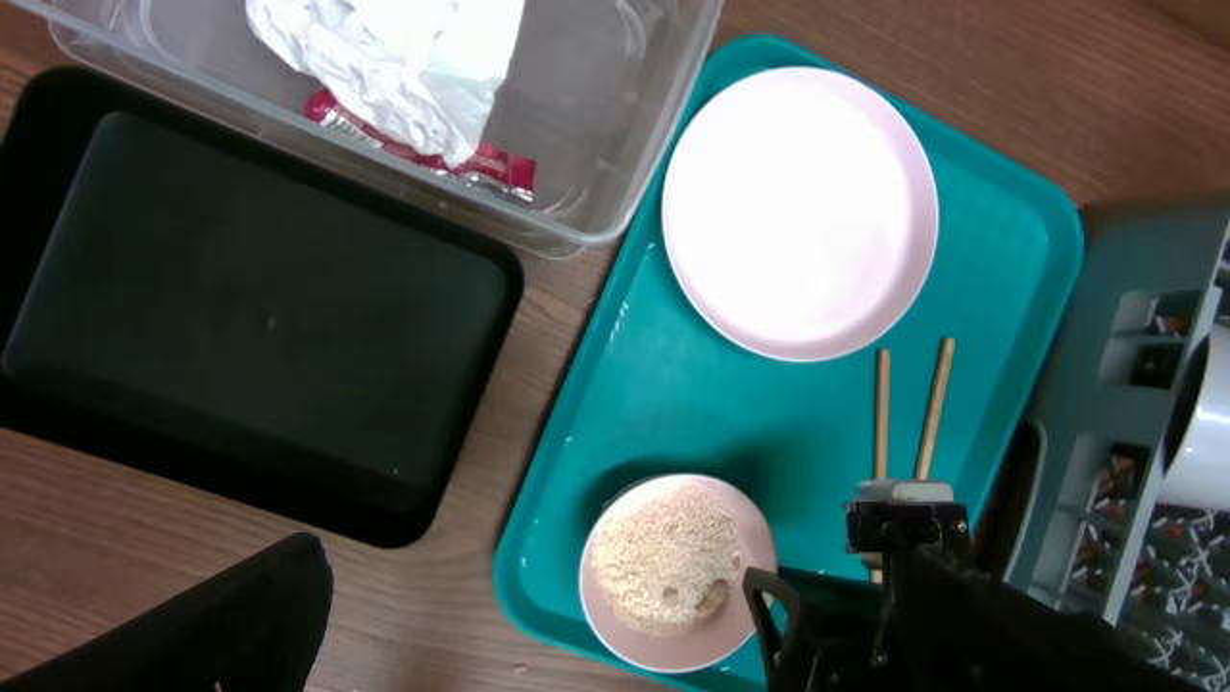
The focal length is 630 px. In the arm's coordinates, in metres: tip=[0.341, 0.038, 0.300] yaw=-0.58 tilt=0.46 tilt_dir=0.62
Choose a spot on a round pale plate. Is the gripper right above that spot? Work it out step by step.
Round pale plate: pixel (800, 202)
Going straight down, the gripper lands at: (530, 387)
Gap right in the picture ≈ 0.176 m
Gap up in the picture ≈ 0.121 m
Picture right, in the arm's axes = (cos(yaw), sin(yaw)) = (cos(-0.58), sin(-0.58)) = (0.836, -0.548)
Picture up, in the arm's axes = (-sin(yaw), cos(yaw)) = (0.548, 0.836)
Move = gap right * picture right + gap up * picture up = 0.176 * (0.836, -0.548) + 0.121 * (0.548, 0.836) = (0.213, 0.005) m
Target = tip + move = (0.341, 0.038) + (0.213, 0.005) = (0.554, 0.043) m
Length of the move = sqrt(0.213^2 + 0.005^2) = 0.213 m
Lined up (within 0.02 m)? 0.213 >= 0.02, so no
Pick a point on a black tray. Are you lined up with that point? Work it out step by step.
Black tray: pixel (258, 318)
Going straight down, the gripper lands at: (530, 387)
Gap right in the picture ≈ -0.160 m
Gap up in the picture ≈ 0.042 m
Picture right, in the arm's axes = (cos(yaw), sin(yaw)) = (cos(-0.58), sin(-0.58)) = (0.836, -0.548)
Picture up, in the arm's axes = (-sin(yaw), cos(yaw)) = (0.548, 0.836)
Move = gap right * picture right + gap up * picture up = -0.160 * (0.836, -0.548) + 0.042 * (0.548, 0.836) = (-0.111, 0.123) m
Target = tip + move = (0.341, 0.038) + (-0.111, 0.123) = (0.230, 0.161) m
Length of the move = sqrt((-0.111)^2 + 0.123^2) = 0.166 m
Lined up (within 0.02 m)? 0.166 >= 0.02, so no
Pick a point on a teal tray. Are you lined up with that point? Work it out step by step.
Teal tray: pixel (677, 404)
Going straight down, the gripper lands at: (530, 387)
Gap right in the picture ≈ 0.096 m
Gap up in the picture ≈ -0.013 m
Picture right, in the arm's axes = (cos(yaw), sin(yaw)) = (cos(-0.58), sin(-0.58)) = (0.836, -0.548)
Picture up, in the arm's axes = (-sin(yaw), cos(yaw)) = (0.548, 0.836)
Move = gap right * picture right + gap up * picture up = 0.096 * (0.836, -0.548) + (-0.013) * (0.548, 0.836) = (0.073, -0.063) m
Target = tip + move = (0.341, 0.038) + (0.073, -0.063) = (0.414, -0.025) m
Length of the move = sqrt(0.073^2 + (-0.063)^2) = 0.096 m
Lined up (within 0.02 m)? 0.096 >= 0.02, so no
